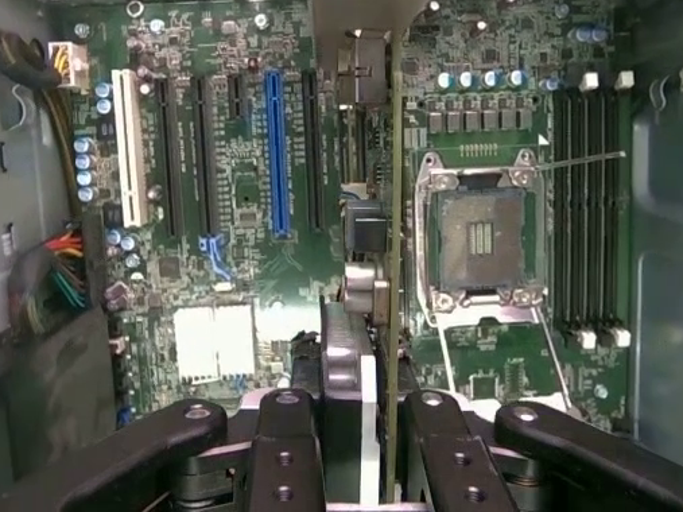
If the photo were rotated a quarter turn clockwise, would the motherboard seen at (222, 158) end up nearer the top or bottom? -> top
If the camera panned right, would the motherboard seen at (222, 158)'s distance from the centre of the view grow? -> yes
